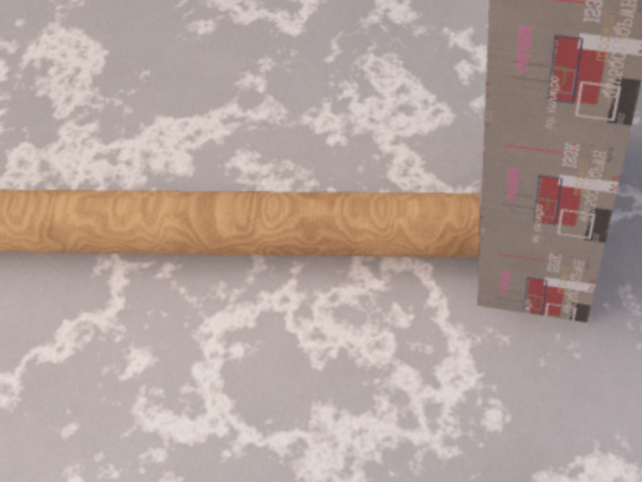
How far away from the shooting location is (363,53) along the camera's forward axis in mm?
496

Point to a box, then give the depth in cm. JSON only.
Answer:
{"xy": [563, 87], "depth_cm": 30.6}

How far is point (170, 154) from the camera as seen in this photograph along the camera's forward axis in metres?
0.477

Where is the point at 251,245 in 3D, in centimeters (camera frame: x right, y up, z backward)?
(-2.7, -0.2, -43.1)

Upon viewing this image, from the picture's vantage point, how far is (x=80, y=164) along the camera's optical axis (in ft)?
1.572

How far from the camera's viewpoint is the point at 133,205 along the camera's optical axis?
43.4cm

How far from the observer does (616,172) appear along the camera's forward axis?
33.3 centimetres

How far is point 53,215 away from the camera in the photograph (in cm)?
43.7

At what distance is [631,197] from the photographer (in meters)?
0.443

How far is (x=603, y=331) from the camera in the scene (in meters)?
0.414
